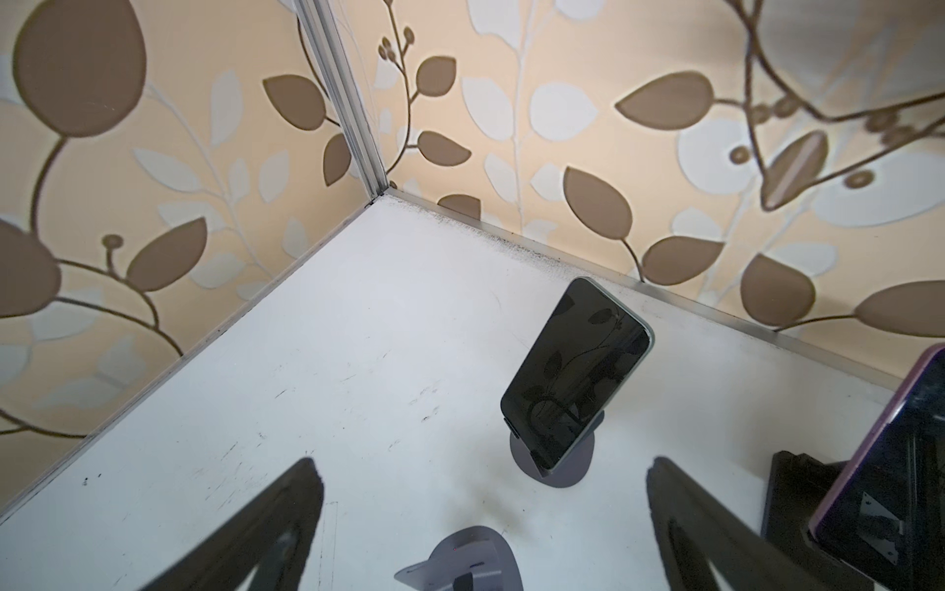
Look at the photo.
**Question:** Left or right: which lateral move takes the gripper away from the black stand at <802, 478>?
**Answer:** left

**Question:** Holding the gripper in place, does the purple-edged phone at <877, 522> have to shift left to align with it horizontally? Write 1 for yes and 0 for no.
**Answer:** 1

**Question:** For the gripper to reach the purple-edged phone at <877, 522>, is the correct image-space direction down or up?
**Answer:** down

